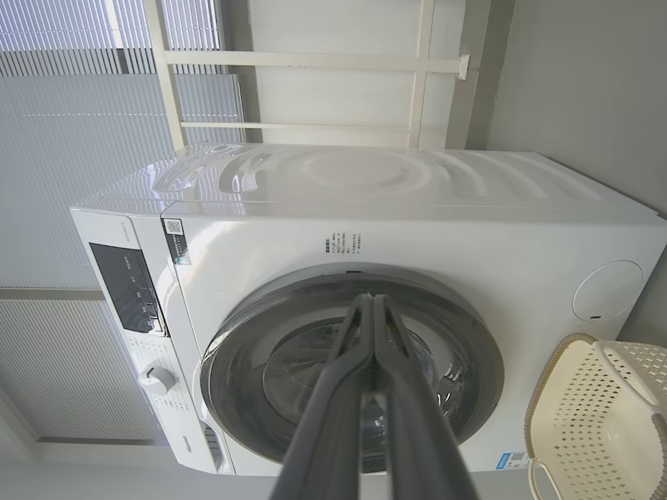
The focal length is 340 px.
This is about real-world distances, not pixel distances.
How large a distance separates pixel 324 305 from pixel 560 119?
635mm

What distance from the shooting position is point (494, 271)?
16.82 inches

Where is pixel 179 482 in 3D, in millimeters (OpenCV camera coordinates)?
(-840, 1276, 1890)

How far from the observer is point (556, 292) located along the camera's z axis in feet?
1.44

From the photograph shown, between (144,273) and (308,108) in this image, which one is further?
(308,108)

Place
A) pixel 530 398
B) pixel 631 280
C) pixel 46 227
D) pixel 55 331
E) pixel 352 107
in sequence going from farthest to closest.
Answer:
1. pixel 55 331
2. pixel 46 227
3. pixel 352 107
4. pixel 530 398
5. pixel 631 280

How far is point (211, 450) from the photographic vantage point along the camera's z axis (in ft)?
2.13

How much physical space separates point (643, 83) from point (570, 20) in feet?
0.88

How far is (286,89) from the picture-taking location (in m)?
1.12

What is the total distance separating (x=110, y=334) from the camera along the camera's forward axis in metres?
1.71

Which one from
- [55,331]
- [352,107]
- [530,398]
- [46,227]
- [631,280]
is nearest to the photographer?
[631,280]

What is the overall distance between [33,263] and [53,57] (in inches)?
34.85

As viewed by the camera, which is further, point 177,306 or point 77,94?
point 77,94

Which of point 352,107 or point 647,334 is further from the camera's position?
point 352,107

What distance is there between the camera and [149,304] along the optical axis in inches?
19.23

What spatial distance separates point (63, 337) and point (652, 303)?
222.2 cm

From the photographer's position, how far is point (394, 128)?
1120 millimetres

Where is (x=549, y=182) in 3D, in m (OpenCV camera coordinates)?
(0.349, -0.110, 0.518)

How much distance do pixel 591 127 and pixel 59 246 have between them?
1884 millimetres

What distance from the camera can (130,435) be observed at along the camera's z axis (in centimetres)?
207.7

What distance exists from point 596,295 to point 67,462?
2.75 metres

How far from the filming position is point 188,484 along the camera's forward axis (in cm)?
188.0

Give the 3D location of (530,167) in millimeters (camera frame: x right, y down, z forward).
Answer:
(364, -154, 596)
